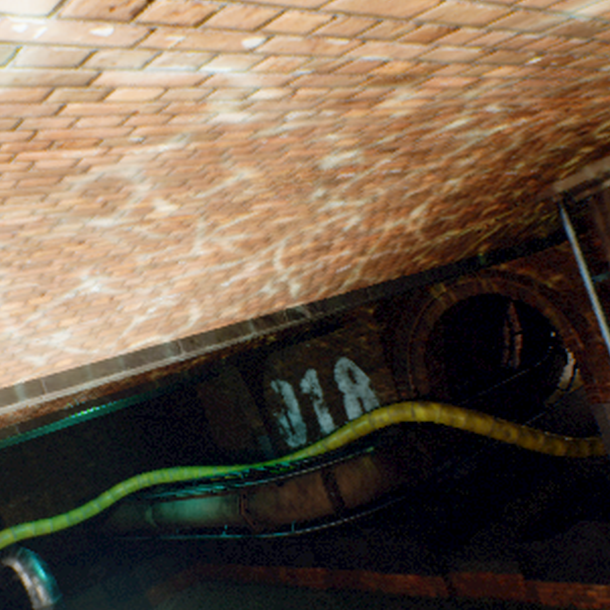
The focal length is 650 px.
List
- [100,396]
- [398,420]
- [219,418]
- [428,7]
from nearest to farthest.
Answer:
[428,7], [100,396], [398,420], [219,418]

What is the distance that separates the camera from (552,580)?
10.3 m

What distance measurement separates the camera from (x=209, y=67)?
63.8 inches

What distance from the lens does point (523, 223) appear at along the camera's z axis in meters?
8.44

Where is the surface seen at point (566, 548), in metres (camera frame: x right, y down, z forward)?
(3.96, 3.78, 10.04)

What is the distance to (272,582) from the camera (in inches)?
624

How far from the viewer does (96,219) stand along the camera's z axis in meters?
2.80

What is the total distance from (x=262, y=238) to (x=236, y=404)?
1545 cm

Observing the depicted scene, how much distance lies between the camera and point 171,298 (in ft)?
15.0

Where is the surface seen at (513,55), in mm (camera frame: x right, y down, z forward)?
(653, -783, 2285)

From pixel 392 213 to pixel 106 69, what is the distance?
13.0 feet

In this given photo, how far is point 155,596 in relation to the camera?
17.2 metres

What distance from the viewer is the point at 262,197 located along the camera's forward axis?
348 centimetres

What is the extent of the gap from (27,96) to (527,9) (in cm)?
125

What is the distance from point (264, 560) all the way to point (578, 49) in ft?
50.5

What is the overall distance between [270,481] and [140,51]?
11.2m

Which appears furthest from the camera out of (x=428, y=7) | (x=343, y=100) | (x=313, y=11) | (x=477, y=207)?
(x=477, y=207)

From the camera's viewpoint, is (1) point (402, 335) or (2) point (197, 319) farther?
(1) point (402, 335)

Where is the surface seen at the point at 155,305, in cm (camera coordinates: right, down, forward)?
(-108, 2, 452)

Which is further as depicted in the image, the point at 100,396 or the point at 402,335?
the point at 402,335

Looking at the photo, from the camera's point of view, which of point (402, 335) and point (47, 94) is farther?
point (402, 335)

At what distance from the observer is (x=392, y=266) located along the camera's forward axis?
23.0 feet

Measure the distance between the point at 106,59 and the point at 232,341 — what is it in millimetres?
4711
